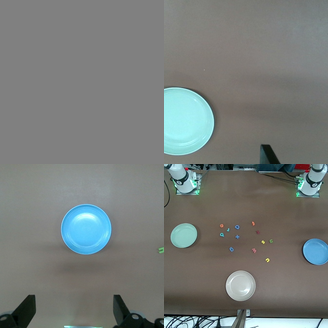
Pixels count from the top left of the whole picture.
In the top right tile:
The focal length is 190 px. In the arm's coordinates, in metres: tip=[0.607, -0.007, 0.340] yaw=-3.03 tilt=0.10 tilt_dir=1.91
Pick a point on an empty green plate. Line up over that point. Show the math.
Empty green plate: pixel (176, 120)
Spot straight below the gripper: (210, 74)
Gap right in the picture: about -0.096 m
Gap up in the picture: about -0.128 m
Picture right, in the arm's axes = (cos(yaw), sin(yaw)) = (cos(-3.03), sin(-3.03)) = (-0.994, -0.111)
Picture up, in the arm's axes = (-sin(yaw), cos(yaw)) = (0.111, -0.994)
Move = gap right * picture right + gap up * picture up = -0.096 * (-0.994, -0.111) + (-0.128) * (0.111, -0.994) = (0.081, 0.138) m
Target = tip + move = (0.607, -0.007) + (0.081, 0.138) = (0.688, 0.131) m
Length of the move = sqrt(0.081^2 + 0.138^2) = 0.160 m
Lined up before moving (within 0.02 m)? 0.160 >= 0.02, so no
